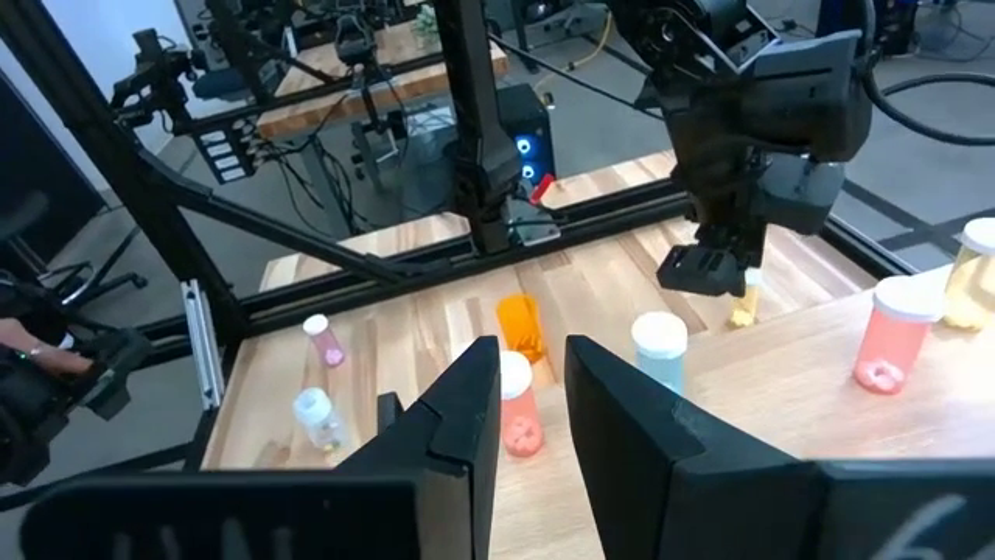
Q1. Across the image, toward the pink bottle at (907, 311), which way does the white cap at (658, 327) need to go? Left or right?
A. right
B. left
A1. A

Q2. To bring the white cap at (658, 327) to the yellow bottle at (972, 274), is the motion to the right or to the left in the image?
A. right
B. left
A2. A

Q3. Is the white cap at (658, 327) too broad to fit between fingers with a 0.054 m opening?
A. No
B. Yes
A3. A

